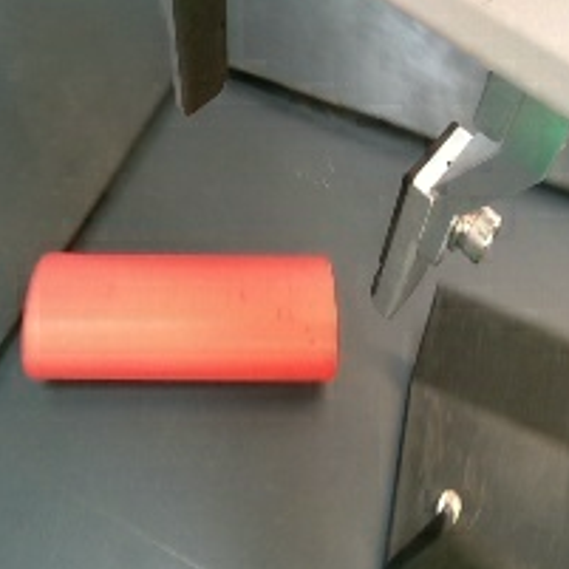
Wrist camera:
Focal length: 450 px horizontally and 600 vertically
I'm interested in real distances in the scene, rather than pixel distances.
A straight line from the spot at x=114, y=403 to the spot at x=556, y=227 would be 29.2 centimeters long.
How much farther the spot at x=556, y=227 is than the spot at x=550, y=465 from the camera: 8.2 centimeters.
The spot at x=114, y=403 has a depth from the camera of 22.5 centimeters.
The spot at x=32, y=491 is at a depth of 20.2 centimeters.
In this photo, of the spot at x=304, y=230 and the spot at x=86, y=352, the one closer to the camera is the spot at x=86, y=352.
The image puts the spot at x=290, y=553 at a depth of 20.2 centimeters.
